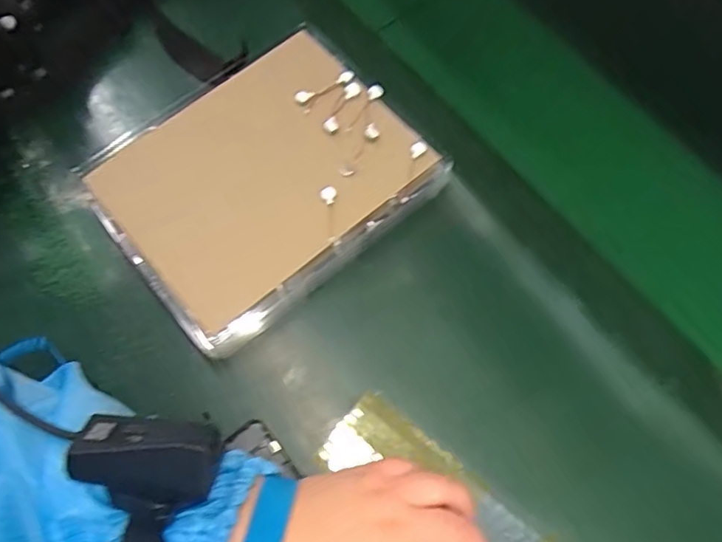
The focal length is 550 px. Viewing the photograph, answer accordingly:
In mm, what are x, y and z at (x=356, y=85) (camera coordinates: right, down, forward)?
(-4, -134, 411)

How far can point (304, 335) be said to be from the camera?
0.388 metres

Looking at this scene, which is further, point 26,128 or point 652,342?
point 26,128

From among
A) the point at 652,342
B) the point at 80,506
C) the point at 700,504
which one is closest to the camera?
the point at 80,506

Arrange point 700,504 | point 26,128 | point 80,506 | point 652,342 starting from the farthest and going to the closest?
point 26,128
point 652,342
point 700,504
point 80,506

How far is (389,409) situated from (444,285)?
99 millimetres

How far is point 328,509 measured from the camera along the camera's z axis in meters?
0.287

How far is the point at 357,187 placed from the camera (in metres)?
0.389

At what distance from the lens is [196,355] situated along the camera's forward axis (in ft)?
1.227

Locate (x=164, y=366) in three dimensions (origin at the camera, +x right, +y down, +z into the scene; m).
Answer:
(-0.135, 0.066, 0.373)

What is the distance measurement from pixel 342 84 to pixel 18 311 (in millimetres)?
290

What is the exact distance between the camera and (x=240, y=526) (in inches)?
10.73

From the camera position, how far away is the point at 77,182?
41.6cm

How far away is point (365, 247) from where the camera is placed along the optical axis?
0.398 meters

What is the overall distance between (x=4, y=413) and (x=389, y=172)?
0.891 feet

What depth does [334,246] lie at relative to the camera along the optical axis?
0.376m

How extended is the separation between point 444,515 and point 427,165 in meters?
0.230

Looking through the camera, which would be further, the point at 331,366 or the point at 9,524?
the point at 331,366

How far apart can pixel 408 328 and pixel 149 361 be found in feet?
0.596

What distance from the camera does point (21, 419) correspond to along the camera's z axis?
274mm

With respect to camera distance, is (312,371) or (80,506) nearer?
(80,506)

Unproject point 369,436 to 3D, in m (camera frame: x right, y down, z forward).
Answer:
(0.005, 0.108, 0.353)

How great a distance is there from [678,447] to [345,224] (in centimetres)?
25.8
